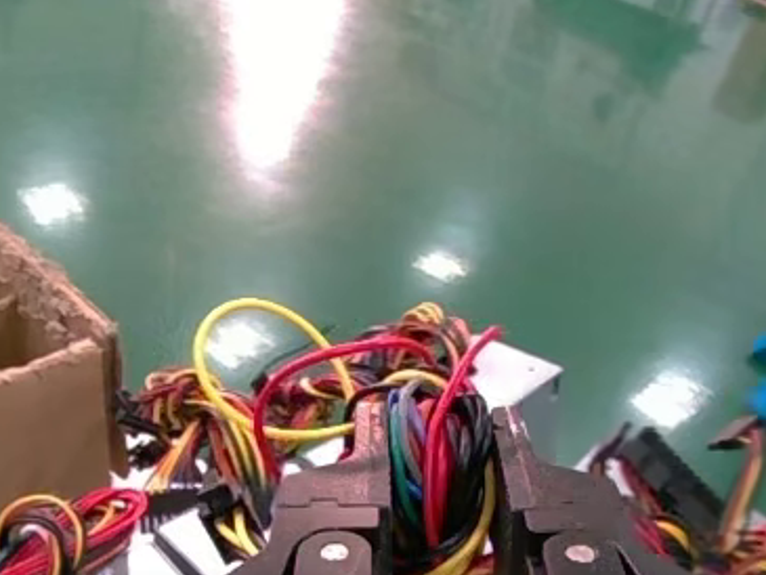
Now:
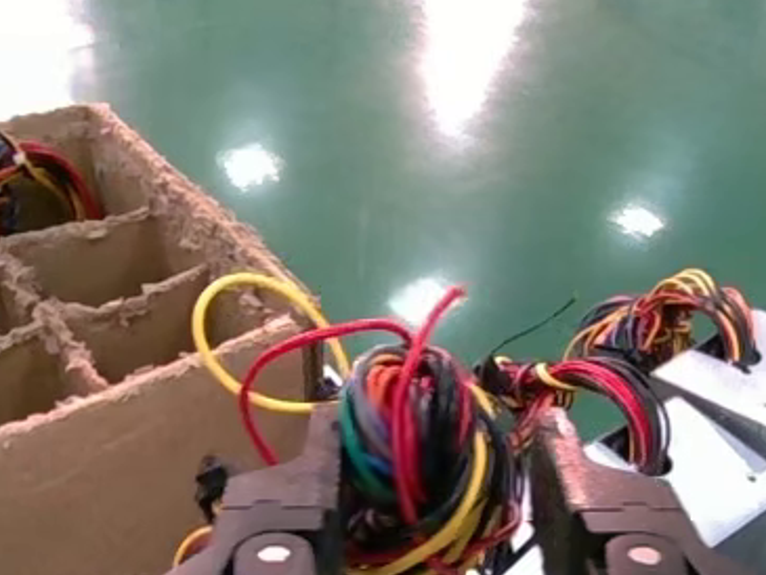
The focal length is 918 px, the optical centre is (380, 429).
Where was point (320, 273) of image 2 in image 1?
[124, 307]
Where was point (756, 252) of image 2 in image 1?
[536, 297]
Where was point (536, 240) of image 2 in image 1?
[337, 282]
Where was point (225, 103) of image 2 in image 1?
[25, 142]
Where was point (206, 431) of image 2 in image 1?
[17, 438]
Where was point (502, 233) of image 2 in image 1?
[305, 276]
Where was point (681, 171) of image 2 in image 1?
[473, 220]
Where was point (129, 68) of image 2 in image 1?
out of view
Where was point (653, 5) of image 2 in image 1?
[443, 68]
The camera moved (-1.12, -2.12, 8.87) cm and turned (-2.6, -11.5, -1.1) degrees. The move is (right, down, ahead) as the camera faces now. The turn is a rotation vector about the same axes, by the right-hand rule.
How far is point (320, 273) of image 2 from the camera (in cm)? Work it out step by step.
In image 1: (124, 307)
Lens distortion: small
Without the rotation = (124, 307) rotated by (2.6, 11.5, 1.1) degrees = (316, 266)
Disparity in y = 266 - 273 = -7 px, too small to triangulate
Depth: about 224.9 cm
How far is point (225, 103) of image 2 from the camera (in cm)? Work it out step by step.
In image 1: (25, 142)
Lens distortion: small
Without the rotation = (25, 142) rotated by (2.6, 11.5, 1.1) degrees = (226, 108)
Disparity in y = 108 - 103 = 5 px, too small to triangulate
Depth: about 277.7 cm
